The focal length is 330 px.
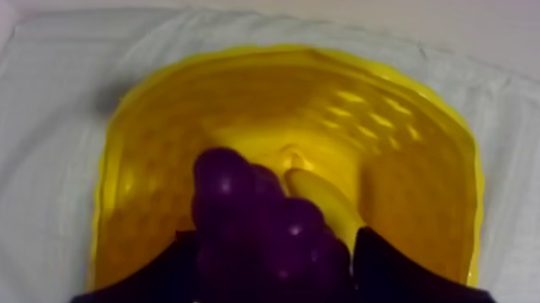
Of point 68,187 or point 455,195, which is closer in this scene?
point 455,195

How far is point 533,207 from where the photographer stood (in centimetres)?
26.5

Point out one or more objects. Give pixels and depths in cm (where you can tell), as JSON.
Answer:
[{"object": "yellow basket", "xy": [155, 118], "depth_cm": 17.6}, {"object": "banana", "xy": [324, 203]}]

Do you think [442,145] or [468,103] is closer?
[442,145]

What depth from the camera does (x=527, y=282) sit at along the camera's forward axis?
0.829ft

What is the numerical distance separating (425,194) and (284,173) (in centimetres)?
11.0

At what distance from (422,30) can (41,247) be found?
1.413 ft

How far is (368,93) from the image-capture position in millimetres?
191

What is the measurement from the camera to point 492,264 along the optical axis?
0.258 meters

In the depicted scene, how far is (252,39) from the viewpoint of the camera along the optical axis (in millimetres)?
286

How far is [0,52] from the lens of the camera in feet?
0.992

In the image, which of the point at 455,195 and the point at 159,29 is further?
the point at 159,29

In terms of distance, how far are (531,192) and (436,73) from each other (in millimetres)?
170

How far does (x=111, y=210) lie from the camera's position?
15.1cm

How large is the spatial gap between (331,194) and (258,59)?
121 millimetres

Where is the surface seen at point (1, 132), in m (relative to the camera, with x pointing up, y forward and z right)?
(0.023, 0.286, -0.314)

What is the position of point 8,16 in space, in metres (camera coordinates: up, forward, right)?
(0.179, 0.301, -0.345)

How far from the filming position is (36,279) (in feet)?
0.844
